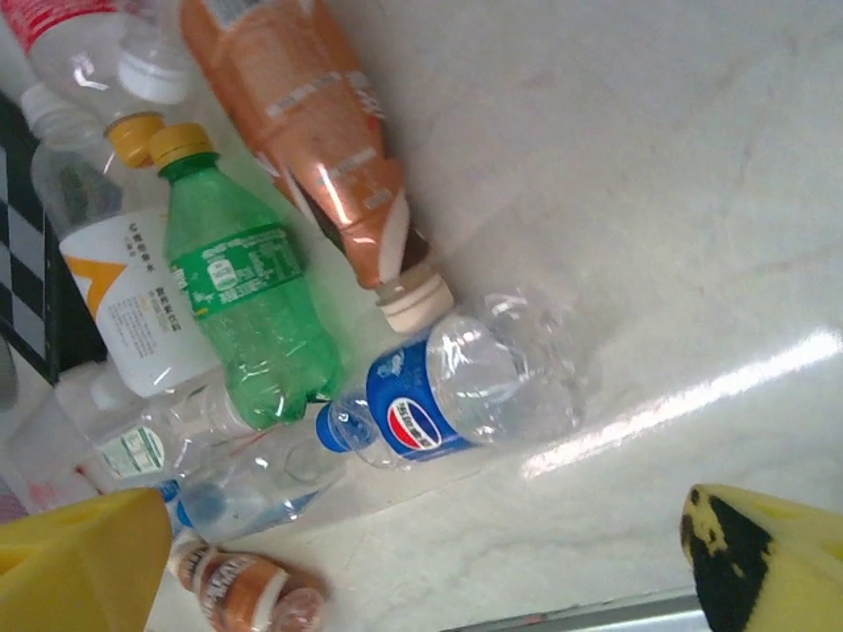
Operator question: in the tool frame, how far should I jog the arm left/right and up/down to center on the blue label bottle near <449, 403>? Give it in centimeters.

1.1 centimeters to the right, 4.4 centimeters down

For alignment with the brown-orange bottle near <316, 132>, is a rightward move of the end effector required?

no

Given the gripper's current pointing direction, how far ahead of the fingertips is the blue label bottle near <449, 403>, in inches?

3.8 inches

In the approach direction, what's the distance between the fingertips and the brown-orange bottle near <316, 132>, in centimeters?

14.3 centimeters

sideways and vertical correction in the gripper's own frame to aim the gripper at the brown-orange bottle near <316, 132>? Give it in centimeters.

4.0 centimeters to the left, 4.9 centimeters up

